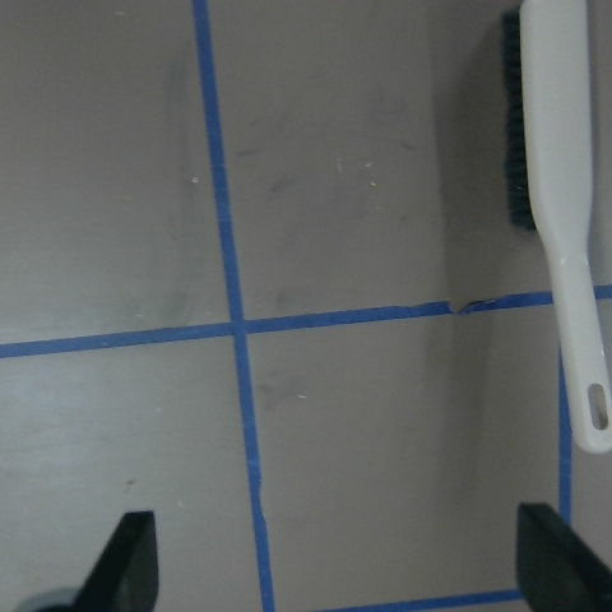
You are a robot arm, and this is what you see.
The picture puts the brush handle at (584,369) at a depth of 36 cm.
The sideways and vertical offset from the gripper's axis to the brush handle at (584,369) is 16 cm to the right and 0 cm up.
